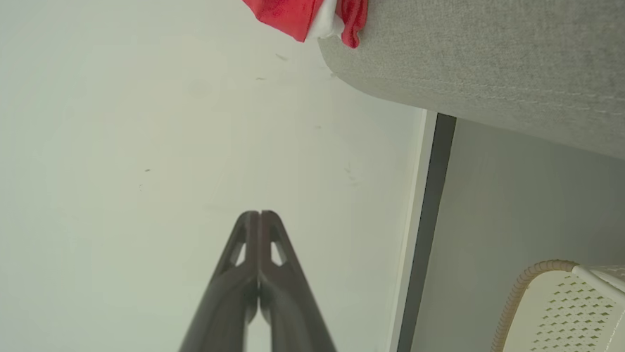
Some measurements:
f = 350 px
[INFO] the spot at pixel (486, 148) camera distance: 25.9 in.
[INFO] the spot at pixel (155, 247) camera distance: 25.9 in.
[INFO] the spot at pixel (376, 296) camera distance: 33.7 in.
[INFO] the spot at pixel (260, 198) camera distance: 26.8 in.
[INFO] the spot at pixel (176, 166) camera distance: 24.3 in.
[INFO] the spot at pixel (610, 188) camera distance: 18.9 in.
